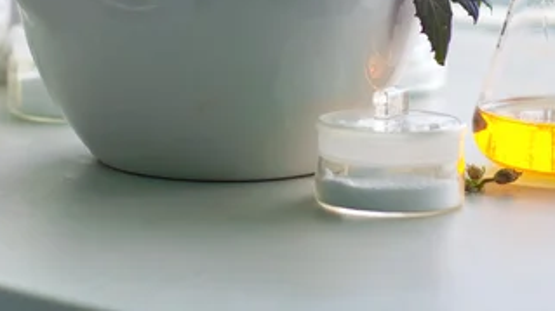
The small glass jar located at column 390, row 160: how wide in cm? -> 5
